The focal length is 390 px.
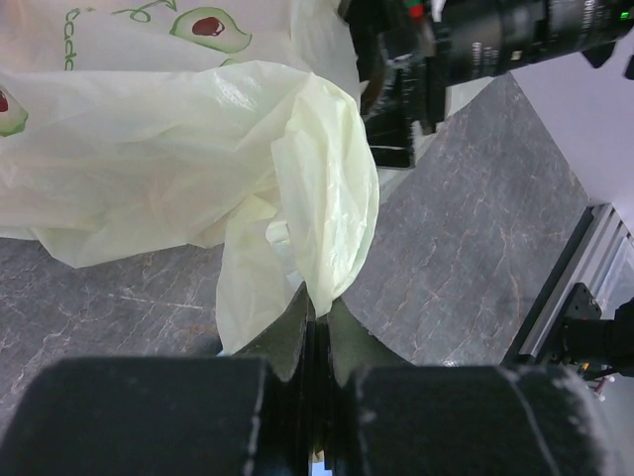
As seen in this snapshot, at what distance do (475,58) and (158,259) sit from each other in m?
0.286

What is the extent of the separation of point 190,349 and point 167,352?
0.019 m

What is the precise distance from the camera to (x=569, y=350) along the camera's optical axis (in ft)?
1.832

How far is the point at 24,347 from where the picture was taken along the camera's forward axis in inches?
11.20

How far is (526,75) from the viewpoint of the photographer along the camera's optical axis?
65.6 cm

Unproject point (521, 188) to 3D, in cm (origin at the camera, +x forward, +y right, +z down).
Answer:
(60.4, 31.1, -7.9)

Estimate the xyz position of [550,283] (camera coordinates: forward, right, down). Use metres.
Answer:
(0.597, 0.352, 0.068)

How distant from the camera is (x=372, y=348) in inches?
3.39

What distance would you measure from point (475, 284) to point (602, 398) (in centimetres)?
30.8

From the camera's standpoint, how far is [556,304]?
0.587 metres

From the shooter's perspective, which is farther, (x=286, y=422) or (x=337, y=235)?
(x=337, y=235)

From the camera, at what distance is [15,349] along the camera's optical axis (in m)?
0.282

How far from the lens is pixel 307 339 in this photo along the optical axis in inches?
3.64

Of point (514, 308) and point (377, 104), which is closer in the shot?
point (377, 104)

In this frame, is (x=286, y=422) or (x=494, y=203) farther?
(x=494, y=203)

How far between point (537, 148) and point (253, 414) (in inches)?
28.79

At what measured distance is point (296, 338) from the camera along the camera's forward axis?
91 millimetres

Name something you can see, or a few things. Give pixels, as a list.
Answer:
- film (198,149)
